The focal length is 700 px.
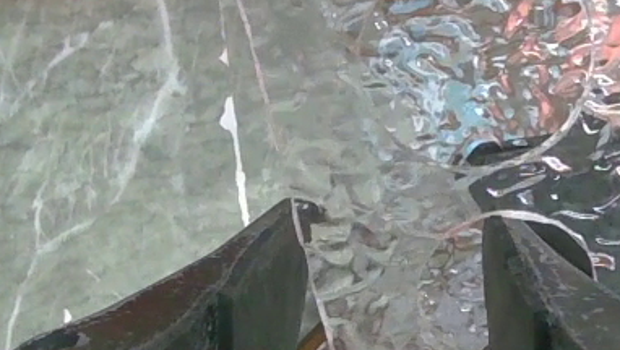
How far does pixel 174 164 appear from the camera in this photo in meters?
0.40

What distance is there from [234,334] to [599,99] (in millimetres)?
72

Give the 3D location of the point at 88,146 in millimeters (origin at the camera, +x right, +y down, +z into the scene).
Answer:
(-112, -15, 383)

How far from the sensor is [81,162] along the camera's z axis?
1.249ft

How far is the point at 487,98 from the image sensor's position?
12.0 centimetres

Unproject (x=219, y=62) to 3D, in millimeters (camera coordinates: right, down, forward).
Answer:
(-52, -67, 425)

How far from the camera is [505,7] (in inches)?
4.40

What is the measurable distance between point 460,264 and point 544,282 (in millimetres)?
42

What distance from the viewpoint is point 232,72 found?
428mm

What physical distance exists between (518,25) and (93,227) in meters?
0.31

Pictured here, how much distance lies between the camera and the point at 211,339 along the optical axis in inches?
3.54

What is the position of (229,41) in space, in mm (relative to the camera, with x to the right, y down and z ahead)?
(-47, -81, 429)

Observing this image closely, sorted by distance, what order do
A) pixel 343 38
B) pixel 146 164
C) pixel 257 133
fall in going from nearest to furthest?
1. pixel 343 38
2. pixel 146 164
3. pixel 257 133

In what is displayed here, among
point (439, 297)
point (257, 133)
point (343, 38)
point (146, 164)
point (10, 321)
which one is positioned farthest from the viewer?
point (257, 133)

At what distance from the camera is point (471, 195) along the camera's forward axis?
0.13 m

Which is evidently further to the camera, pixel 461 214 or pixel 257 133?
pixel 257 133

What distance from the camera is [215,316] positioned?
0.09m

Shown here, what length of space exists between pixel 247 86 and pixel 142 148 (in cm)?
7.4

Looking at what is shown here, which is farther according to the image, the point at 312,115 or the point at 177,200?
the point at 177,200

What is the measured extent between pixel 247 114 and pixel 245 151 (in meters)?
0.02

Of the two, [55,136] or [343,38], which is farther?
[55,136]

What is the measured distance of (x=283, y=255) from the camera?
0.13 meters
